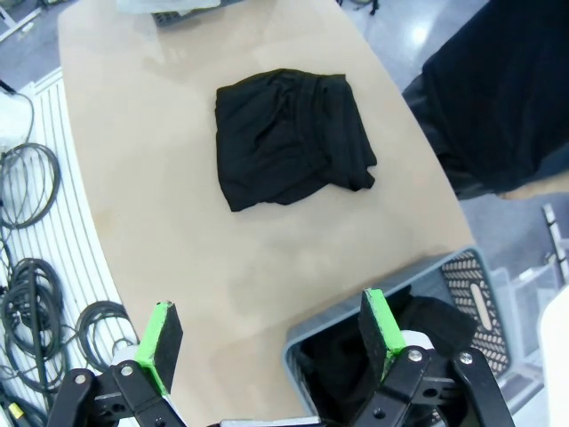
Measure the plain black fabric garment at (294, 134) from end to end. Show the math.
Physical size ≈ 24.2 cm
Edge pixels: (217, 150), (361, 121)
Size in the image = √((361 - 217)² + (150 - 121)²) = 147 px
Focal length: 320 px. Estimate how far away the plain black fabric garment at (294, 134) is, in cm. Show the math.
Distance = focal length × physical size / size in the image = 320 × 24.2 / 147 = 52.7 cm
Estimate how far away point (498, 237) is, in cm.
143.5
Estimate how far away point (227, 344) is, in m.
0.48
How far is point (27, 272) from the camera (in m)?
0.58
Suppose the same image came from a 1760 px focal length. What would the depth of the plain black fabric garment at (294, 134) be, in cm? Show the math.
Distance = focal length × physical size / size in the image = 1760 × 24.2 / 147 = 289.7 cm
